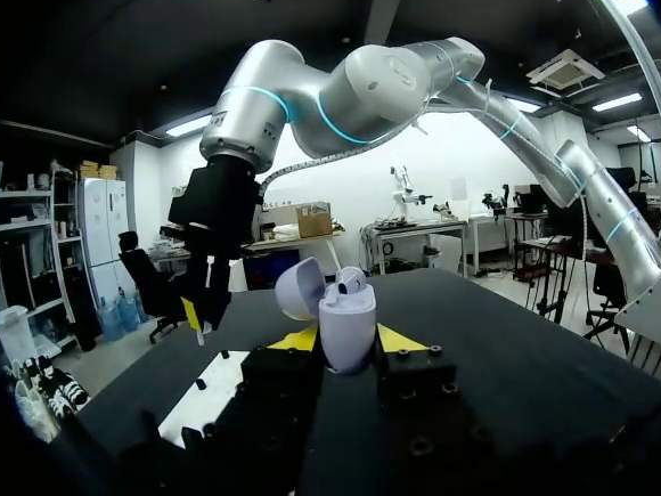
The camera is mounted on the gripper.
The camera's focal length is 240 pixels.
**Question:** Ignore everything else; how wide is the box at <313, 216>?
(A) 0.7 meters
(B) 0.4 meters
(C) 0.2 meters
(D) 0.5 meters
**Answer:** B

